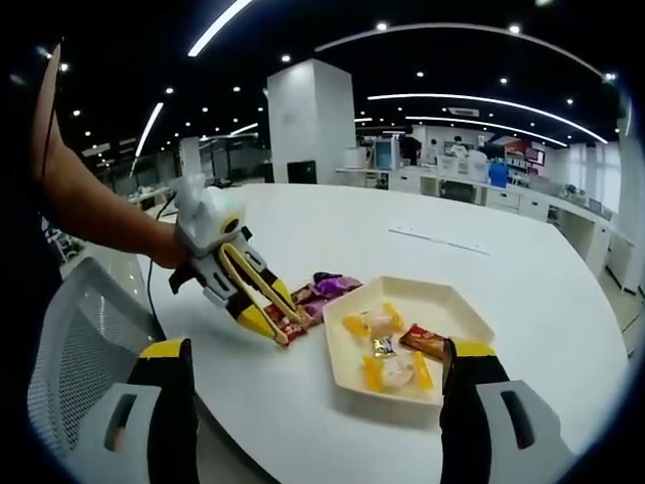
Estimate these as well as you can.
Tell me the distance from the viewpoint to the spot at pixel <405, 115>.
500.6 centimetres

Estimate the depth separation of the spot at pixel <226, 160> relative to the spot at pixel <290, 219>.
422.5 centimetres

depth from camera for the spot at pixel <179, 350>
7.4 centimetres

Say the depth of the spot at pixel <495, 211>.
79.2 centimetres

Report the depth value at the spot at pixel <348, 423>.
14.7 centimetres

